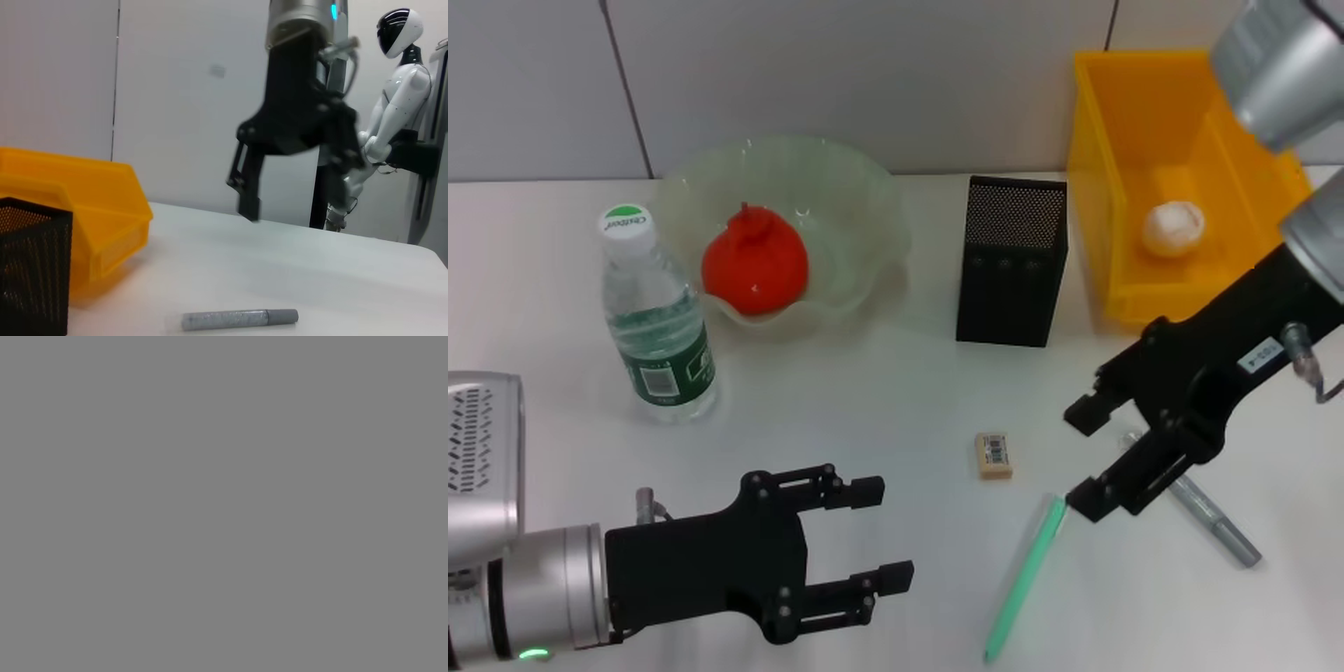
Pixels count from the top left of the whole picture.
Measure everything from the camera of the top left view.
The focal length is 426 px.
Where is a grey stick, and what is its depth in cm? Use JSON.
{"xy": [239, 320], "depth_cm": 40.2}
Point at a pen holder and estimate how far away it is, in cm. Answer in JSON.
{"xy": [31, 266], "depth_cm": 31.3}
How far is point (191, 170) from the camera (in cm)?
82.6
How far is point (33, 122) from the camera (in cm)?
62.6
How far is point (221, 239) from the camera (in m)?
0.649
